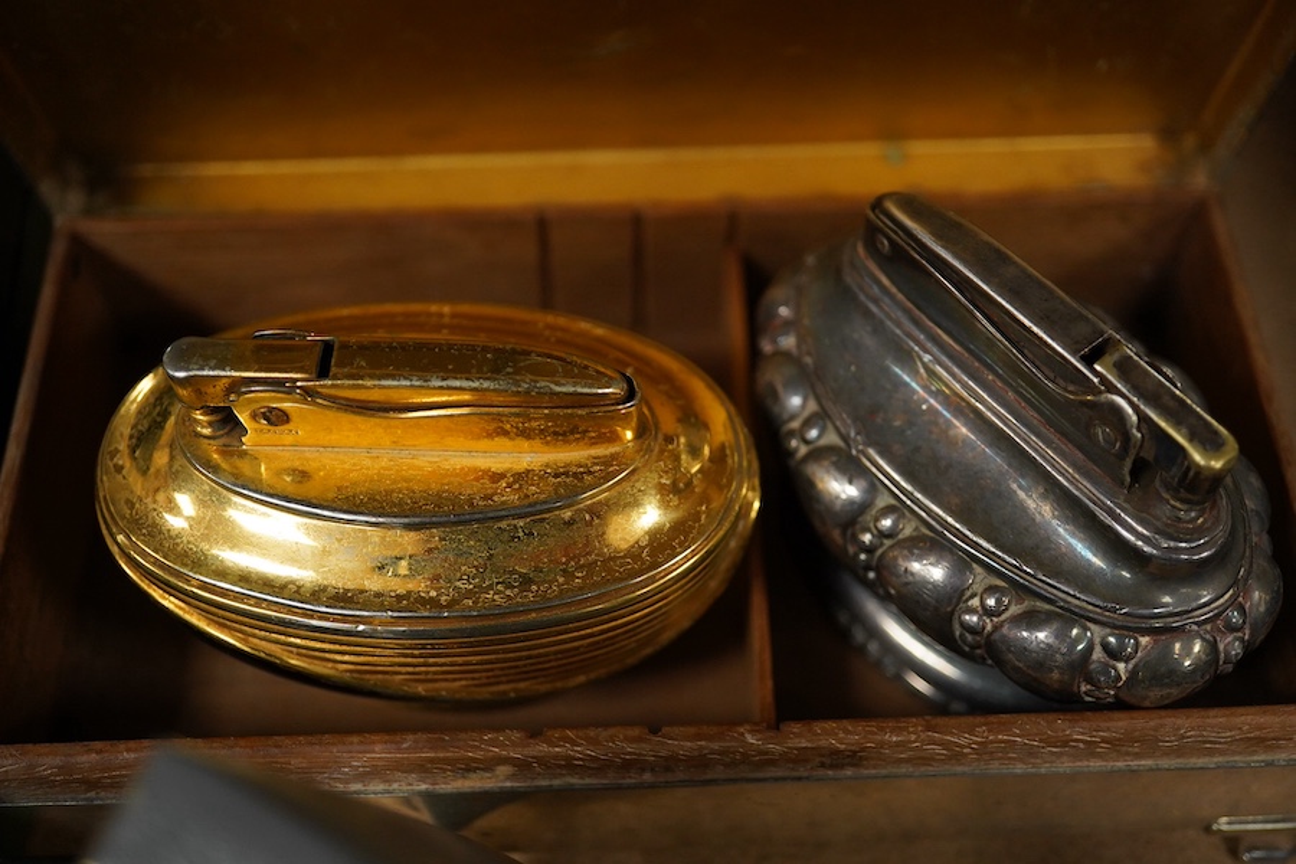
Could you estimate how far the lighter lever arm seen at (401,392) is from the camera?
A. 11.5 centimetres
B. 16.9 centimetres
C. 24.7 centimetres
C
How far are the brass table lighter seen at (432,496) and the silver table lighter seen at (1013,471) from each other?
A. 8.0 centimetres
B. 12.8 centimetres
A
What is the direct line distance between the lighter lever arm seen at (401,392) and point (609,101)?
A. 9.1 centimetres
B. 4.9 centimetres
A
